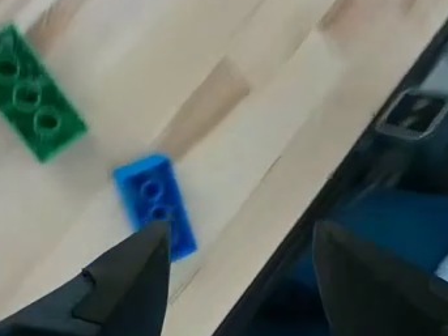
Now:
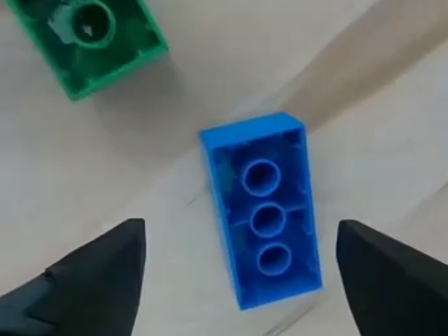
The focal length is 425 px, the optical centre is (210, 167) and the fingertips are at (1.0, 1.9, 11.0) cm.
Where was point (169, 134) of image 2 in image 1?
[94, 174]
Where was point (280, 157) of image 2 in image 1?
[160, 178]
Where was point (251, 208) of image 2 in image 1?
[149, 210]
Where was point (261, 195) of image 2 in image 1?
[154, 201]
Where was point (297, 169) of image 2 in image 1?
[170, 184]
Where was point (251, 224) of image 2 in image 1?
[151, 218]
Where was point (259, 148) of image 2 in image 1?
[147, 174]
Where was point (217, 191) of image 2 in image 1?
[129, 203]
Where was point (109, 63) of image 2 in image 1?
[59, 141]
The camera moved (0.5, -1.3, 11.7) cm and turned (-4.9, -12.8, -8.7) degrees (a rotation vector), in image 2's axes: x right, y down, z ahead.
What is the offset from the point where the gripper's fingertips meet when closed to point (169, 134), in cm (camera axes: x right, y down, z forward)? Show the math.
Match in image 1: (94, 174)
Lens distortion: small
With the camera's turn undone = (94, 174) rotated by (4.9, 12.8, 8.7) degrees = (194, 128)
Shift in x = 194 - 169 = 25 px
Pixels from centre = 194 - 210 = -16 px
Depth = (focal length * move right - pixels from centre * move ahead) / shift = (425 * 0.5 - (-16) * 11.7) / 25 = (212.5 - (-187.2)) / 25 = 399.7 / 25 = 16.0 cm
Right of the camera = (x - centre x) * depth / focal length = (169 - 210) * 16.0 / 425 = -1.5 cm
Down from the camera = (y - centre y) * depth / focal length = (134 - 167) * 16.0 / 425 = -1.2 cm
Offset = (right, down, depth) - fingertips = (-1.5, -1.2, 16.0) - (1.0, 1.9, 11.0) = (-2.5, -3.1, 5.0) cm
Between the fingers? no
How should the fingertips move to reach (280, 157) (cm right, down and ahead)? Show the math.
Match in image 1: (160, 178)
Lens distortion: small
With the camera's turn undone = (160, 178) rotated by (4.9, 12.8, 8.7) degrees = (257, 141)
Shift in x = 257 - 280 = -23 px
Pixels from centre = 257 - 210 = 47 px
Depth = (focal length * move right - pixels from centre * move ahead) / shift = (425 * 0.5 - 47 * 11.7) / (-23) = (212.5 - 549.9) / (-23) = -337.4 / (-23) = 14.7 cm
Right of the camera = (x - centre x) * depth / focal length = (280 - 210) * 14.7 / 425 = 2.4 cm
Down from the camera = (y - centre y) * depth / focal length = (157 - 167) * 14.7 / 425 = -0.3 cm
Offset = (right, down, depth) - fingertips = (2.4, -0.3, 14.7) - (1.0, 1.9, 11.0) = (1.4, -2.2, 3.7) cm
Between the fingers? no
